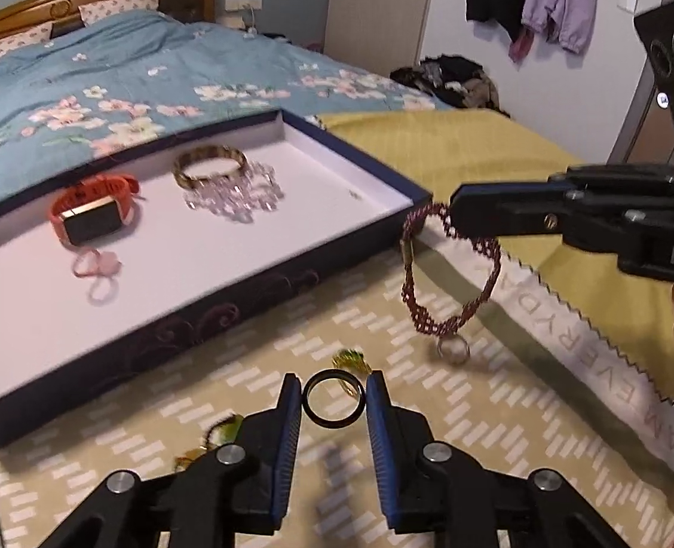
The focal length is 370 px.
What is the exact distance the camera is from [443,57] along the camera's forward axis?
4.966 ft

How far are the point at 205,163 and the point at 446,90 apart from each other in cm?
148.5

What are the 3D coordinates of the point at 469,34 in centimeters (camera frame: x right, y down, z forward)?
(65.7, -119.7, 146.1)

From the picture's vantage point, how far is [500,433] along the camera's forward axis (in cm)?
14.9

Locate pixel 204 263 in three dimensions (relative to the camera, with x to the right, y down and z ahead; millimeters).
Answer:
(-77, -6, 205)

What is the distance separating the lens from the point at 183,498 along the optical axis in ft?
0.193

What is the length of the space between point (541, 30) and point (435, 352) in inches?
61.74

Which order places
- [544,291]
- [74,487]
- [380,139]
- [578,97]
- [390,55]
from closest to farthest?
[74,487] → [544,291] → [380,139] → [578,97] → [390,55]

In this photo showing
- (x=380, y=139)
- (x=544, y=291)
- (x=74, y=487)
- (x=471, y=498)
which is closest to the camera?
(x=471, y=498)

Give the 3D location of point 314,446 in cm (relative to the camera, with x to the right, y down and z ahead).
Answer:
(-0.9, 7.0, 13.8)

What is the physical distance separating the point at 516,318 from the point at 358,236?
0.354 ft

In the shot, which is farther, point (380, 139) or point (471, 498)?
point (380, 139)

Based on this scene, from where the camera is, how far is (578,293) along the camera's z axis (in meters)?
0.227

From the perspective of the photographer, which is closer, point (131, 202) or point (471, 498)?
point (471, 498)

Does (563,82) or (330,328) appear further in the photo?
(563,82)

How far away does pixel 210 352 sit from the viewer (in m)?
0.164

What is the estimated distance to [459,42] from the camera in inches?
60.21

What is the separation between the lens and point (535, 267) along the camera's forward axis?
24.0 centimetres

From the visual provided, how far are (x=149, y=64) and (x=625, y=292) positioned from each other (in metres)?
1.290

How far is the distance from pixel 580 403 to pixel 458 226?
0.127m

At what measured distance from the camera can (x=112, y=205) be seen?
7.97 inches

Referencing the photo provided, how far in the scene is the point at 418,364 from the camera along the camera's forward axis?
0.572 feet

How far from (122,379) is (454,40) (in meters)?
2.006
